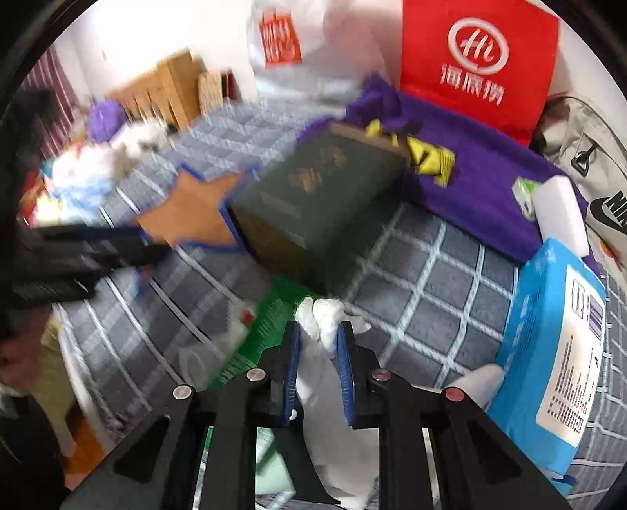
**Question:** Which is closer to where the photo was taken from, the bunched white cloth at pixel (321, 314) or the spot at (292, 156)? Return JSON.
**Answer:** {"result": "bunched white cloth at pixel (321, 314)"}

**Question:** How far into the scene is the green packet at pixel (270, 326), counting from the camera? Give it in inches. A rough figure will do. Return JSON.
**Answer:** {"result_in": 6}

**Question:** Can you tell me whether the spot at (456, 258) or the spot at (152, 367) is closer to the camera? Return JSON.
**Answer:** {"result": "spot at (152, 367)"}

